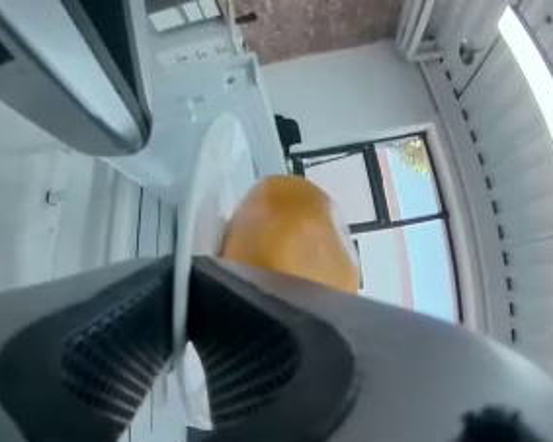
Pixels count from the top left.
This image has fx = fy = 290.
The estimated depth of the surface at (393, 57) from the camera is 3105 mm.
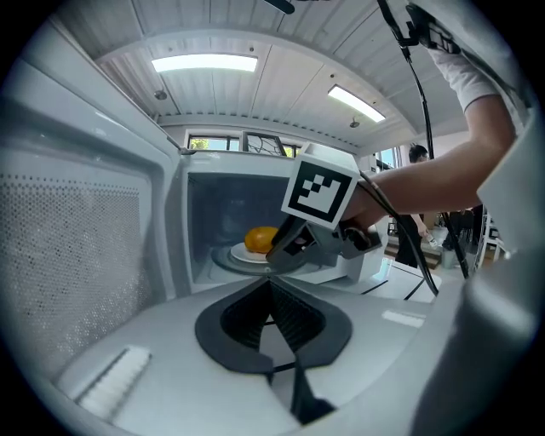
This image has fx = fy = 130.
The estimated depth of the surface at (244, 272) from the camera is 227 mm.
